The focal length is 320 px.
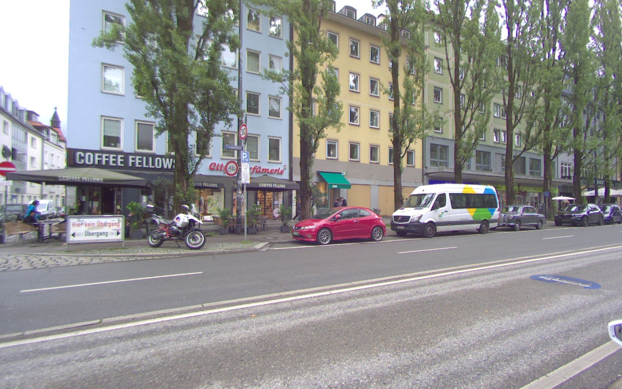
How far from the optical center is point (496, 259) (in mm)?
7584

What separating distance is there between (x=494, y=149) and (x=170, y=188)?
117ft

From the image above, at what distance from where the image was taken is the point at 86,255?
8949mm

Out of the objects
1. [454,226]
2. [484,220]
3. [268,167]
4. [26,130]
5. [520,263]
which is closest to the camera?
[520,263]

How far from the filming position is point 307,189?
17879 mm

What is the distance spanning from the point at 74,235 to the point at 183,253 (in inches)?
136

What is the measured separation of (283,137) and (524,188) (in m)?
33.2

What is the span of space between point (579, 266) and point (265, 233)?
1146 centimetres

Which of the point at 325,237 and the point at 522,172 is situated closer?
the point at 325,237

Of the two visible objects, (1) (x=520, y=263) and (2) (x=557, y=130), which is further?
(2) (x=557, y=130)

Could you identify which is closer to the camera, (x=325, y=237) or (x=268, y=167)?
(x=325, y=237)

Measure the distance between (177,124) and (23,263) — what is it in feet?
23.5

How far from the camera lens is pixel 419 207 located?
15.1m

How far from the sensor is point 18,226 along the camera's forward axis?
1163 cm

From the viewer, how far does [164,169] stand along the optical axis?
19.9m

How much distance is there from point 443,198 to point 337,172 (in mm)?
11154

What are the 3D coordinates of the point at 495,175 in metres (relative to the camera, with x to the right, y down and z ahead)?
(20.63, -2.01, 35.55)

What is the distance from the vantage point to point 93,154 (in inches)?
708

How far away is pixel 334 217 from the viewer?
12.6 meters

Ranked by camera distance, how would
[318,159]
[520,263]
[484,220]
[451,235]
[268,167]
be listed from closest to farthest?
[520,263]
[451,235]
[484,220]
[268,167]
[318,159]

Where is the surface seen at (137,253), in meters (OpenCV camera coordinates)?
(-5.06, 1.66, 9.34)

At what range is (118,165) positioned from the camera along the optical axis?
18635mm

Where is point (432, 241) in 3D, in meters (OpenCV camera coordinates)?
(4.72, 1.73, 12.34)
